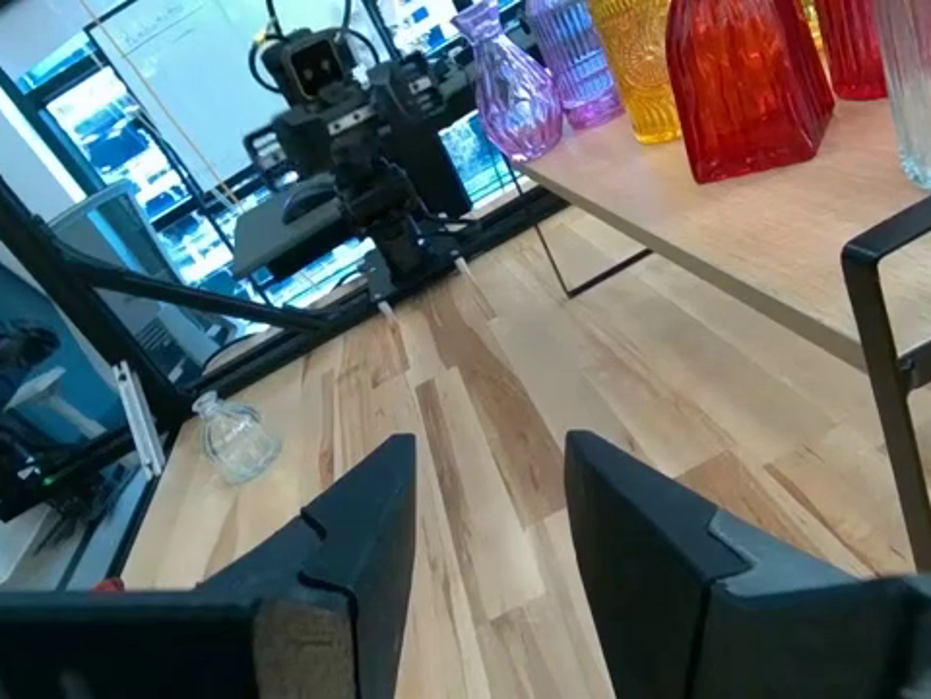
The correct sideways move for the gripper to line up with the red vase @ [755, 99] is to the right.
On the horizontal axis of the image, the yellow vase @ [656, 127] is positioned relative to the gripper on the right.
